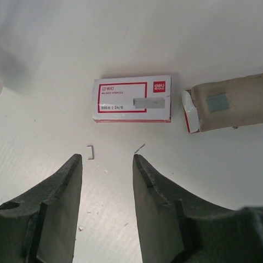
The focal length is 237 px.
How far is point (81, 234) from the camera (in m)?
0.226
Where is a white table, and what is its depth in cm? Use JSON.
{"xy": [232, 181], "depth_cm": 18.9}
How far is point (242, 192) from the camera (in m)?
0.187
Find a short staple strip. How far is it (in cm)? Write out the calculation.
Location: (220, 102)
Opposite edges: (208, 105), (228, 100)
Apparent span = √((228 − 208)² + (105 − 100)²) = 21 px
Real span ≈ 1.6 cm
Distance from the camera = focal length × real span ÷ apparent span = 237 × 1.6 ÷ 21 = 18.1 cm
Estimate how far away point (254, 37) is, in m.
0.188
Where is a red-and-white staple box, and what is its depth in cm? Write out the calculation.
Location: (132, 98)
Opposite edges: (93, 98), (170, 98)
Apparent span = 170 − 93 = 77 px
Real span ≈ 6.6 cm
Distance from the camera = focal length × real span ÷ apparent span = 237 × 6.6 ÷ 77 = 20.3 cm
